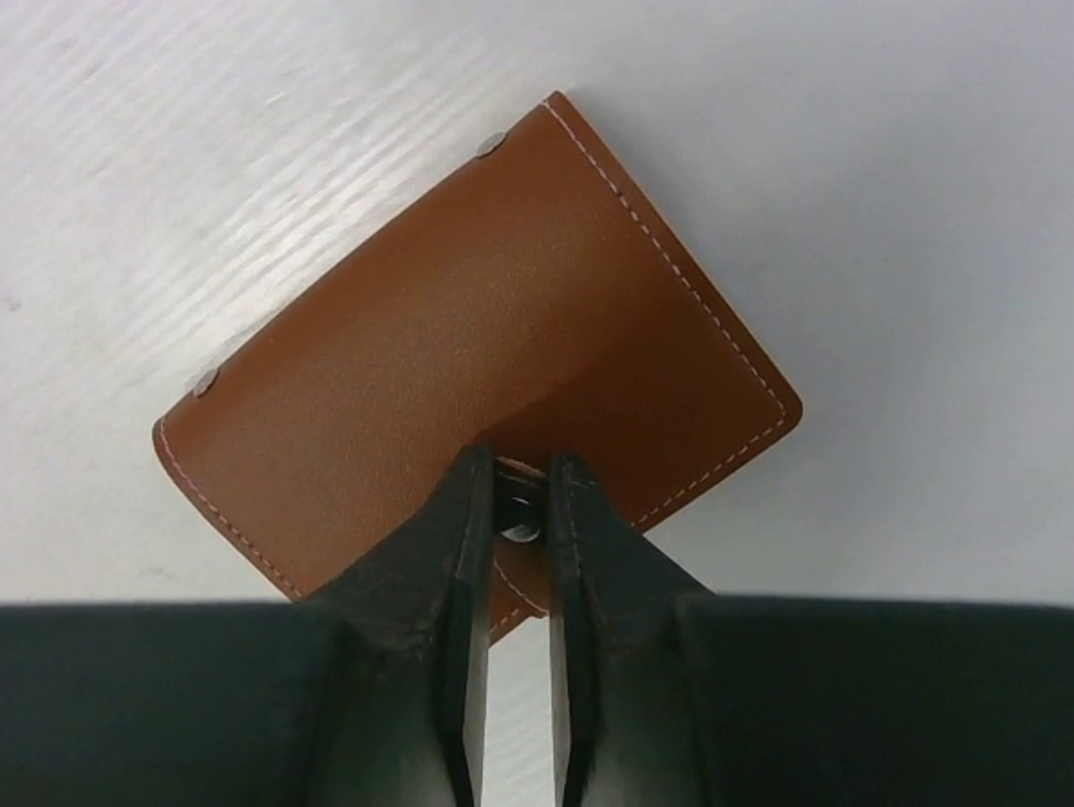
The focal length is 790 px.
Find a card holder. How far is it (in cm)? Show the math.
Location: (523, 328)
Edges: (268, 575), (686, 249)
Size in the image = √((686 - 268)² + (575 - 249)²) = 530 px
Physical size ≈ 10.3 cm
Distance from the camera = focal length · physical size / size in the image = 790 · 10.3 / 530 = 15.4 cm
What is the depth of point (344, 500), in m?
0.153
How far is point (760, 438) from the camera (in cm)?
14.7
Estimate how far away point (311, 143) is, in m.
0.156
